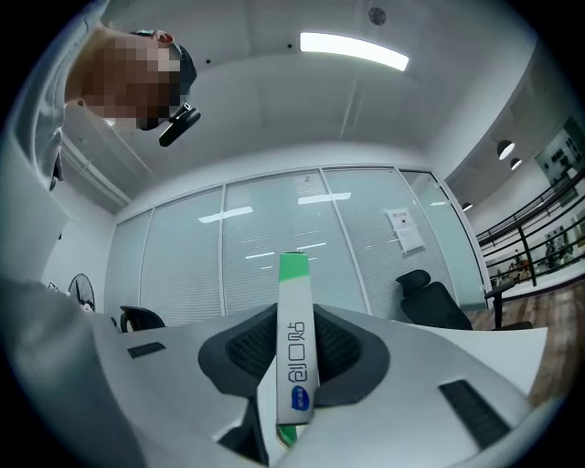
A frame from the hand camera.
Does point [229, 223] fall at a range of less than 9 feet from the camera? yep
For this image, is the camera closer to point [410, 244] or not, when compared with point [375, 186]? yep
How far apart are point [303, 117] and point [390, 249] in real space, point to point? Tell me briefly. The 3D distance between point [303, 117] and point [390, 249] comes to 8.3 feet.
